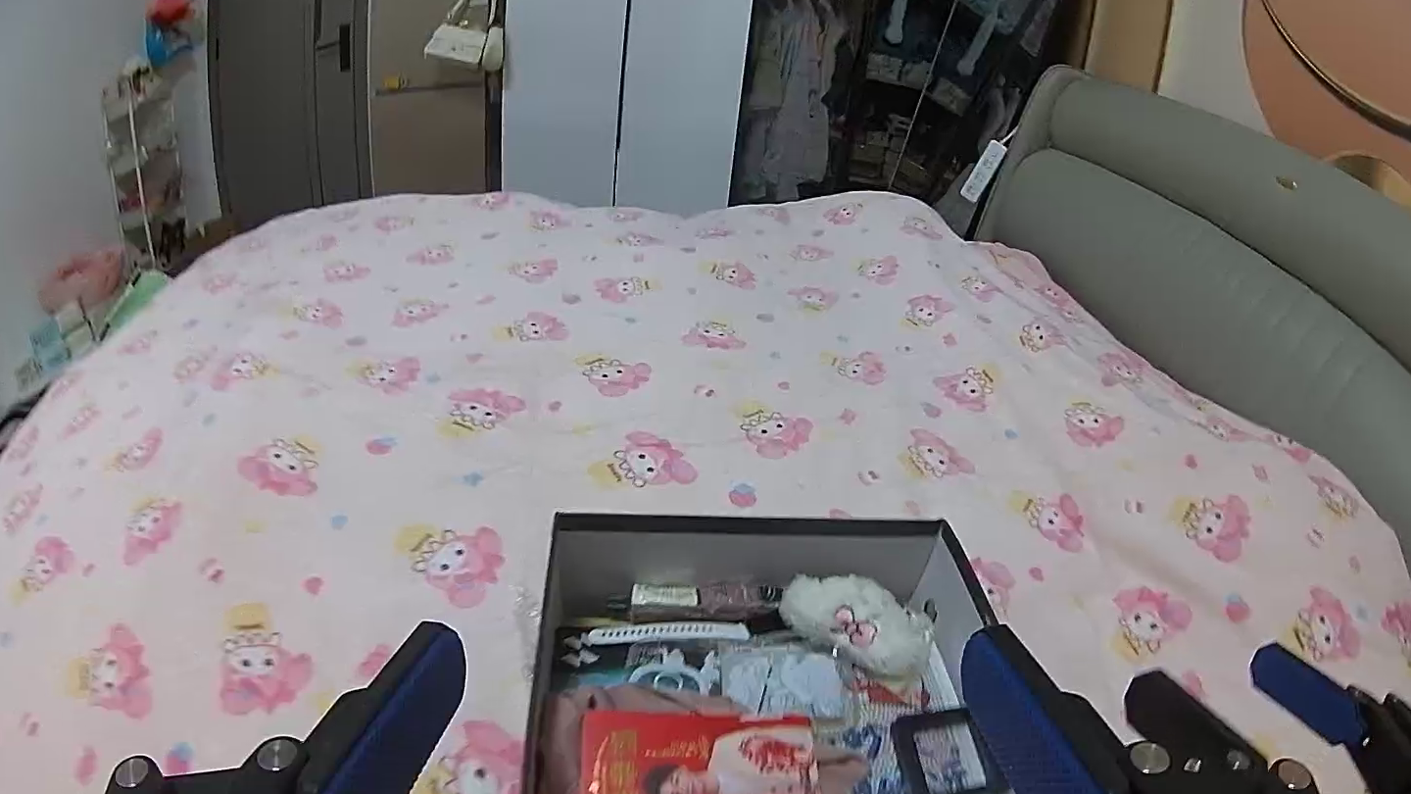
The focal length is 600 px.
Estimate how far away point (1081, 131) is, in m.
1.027
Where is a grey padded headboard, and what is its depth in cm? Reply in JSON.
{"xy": [1202, 327], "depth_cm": 73.2}
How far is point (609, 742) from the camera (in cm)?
31.4
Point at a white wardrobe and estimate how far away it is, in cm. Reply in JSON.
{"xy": [634, 14], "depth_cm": 146.2}
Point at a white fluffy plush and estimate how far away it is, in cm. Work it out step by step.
Position in the image: (854, 612)
Endpoints: (840, 656), (880, 585)
Apparent size = sqrt((880 - 840)**2 + (656 - 585)**2) = 81 px
Physical size ~ 5.7 cm
Depth = focal length * physical size / apparent size = 600 * 5.7 / 81 = 42.2 cm
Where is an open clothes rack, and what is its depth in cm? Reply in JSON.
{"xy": [840, 43], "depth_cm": 161.0}
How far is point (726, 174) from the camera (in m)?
1.823
